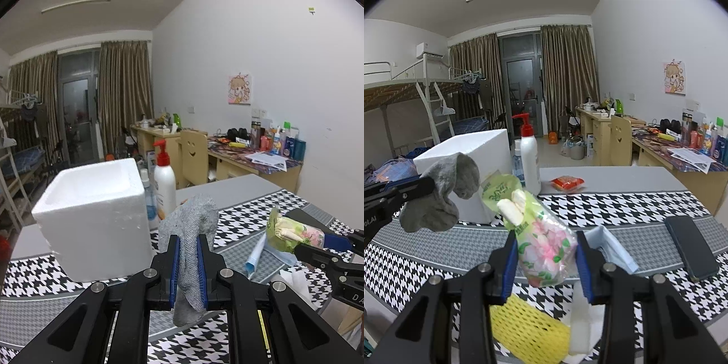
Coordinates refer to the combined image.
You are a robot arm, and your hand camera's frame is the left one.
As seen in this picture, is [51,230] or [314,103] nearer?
[51,230]

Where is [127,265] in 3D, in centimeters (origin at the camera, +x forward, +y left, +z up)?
(25.6, 9.3, -13.9)

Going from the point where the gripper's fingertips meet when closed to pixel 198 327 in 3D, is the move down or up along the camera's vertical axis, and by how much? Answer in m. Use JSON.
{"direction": "down", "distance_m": 0.161}

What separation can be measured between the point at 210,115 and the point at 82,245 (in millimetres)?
2000

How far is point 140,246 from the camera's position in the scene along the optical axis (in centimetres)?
25.0

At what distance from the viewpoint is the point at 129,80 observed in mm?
3132

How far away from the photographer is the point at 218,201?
51.6 cm

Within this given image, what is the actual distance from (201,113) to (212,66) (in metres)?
0.647

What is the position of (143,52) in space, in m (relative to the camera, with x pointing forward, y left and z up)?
(2.979, 0.872, 2.913)

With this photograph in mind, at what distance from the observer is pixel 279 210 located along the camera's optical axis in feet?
1.506

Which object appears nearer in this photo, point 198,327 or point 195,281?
point 195,281

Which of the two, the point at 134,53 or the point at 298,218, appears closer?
the point at 298,218

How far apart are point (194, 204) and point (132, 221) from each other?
0.135 m

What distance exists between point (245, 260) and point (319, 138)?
1110mm

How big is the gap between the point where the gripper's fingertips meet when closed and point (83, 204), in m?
0.147

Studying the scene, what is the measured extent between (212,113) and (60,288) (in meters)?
2.031

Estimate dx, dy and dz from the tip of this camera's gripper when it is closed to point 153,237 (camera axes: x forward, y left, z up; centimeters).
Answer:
(24.0, 6.9, -8.0)

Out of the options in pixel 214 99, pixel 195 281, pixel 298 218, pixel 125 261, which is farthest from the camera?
pixel 214 99

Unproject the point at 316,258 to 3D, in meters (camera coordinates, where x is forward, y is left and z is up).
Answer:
(0.114, -0.127, -0.070)

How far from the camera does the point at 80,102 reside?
2960 millimetres

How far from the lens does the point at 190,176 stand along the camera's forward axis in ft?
4.651

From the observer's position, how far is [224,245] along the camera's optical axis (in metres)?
0.343

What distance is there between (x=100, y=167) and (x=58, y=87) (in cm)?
382.7

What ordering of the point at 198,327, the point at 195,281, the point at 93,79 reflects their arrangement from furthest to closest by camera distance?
the point at 93,79 → the point at 198,327 → the point at 195,281

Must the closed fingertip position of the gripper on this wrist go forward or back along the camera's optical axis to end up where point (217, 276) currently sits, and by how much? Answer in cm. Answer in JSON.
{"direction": "back", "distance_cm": 5.7}

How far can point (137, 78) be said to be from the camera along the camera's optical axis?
3194 mm

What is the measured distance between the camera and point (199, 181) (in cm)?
132.2
